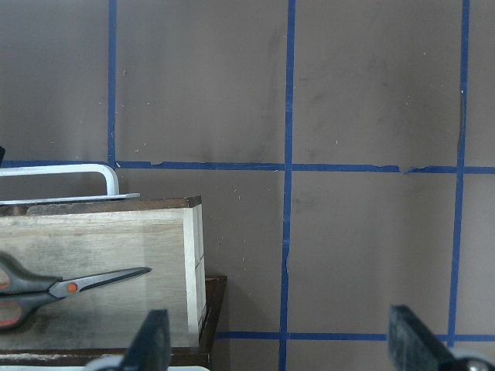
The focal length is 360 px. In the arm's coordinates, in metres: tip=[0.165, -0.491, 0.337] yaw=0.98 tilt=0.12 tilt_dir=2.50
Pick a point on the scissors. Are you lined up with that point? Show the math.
Scissors: at (26, 291)
Going straight down, the gripper lands at: (259, 230)
Error right in the picture ≈ -0.249 m
Error up in the picture ≈ -0.045 m
Picture right, in the arm's axes = (cos(yaw), sin(yaw)) = (cos(0.98), sin(0.98)) = (0.557, 0.830)
Picture up, in the arm's axes = (-sin(yaw), cos(yaw)) = (-0.830, 0.557)
Move = error right × picture right + error up × picture up = -0.249 × (0.557, 0.830) + (-0.045) × (-0.830, 0.557) = (-0.101, -0.232) m
Goal = tip + move = (0.165, -0.491) + (-0.101, -0.232) = (0.064, -0.723) m
Length of the move = √((-0.101)² + (-0.232)²) = 0.253 m
Lined up (within 0.02 m)? 0.253 ≥ 0.02, so no
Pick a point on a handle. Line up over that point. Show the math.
Handle: at (16, 307)
Going straight down, the gripper lands at: (259, 230)
Error right in the picture ≈ -0.260 m
Error up in the picture ≈ -0.061 m
Picture right, in the arm's axes = (cos(yaw), sin(yaw)) = (cos(0.98), sin(0.98)) = (0.557, 0.830)
Picture up, in the arm's axes = (-sin(yaw), cos(yaw)) = (-0.830, 0.557)
Move = error right × picture right + error up × picture up = -0.260 × (0.557, 0.830) + (-0.061) × (-0.830, 0.557) = (-0.094, -0.250) m
Goal = tip + move = (0.165, -0.491) + (-0.094, -0.250) = (0.071, -0.741) m
Length of the move = √((-0.094)² + (-0.250)²) = 0.267 m
Lined up before moving (within 0.02 m)? 0.267 ≥ 0.02, so no
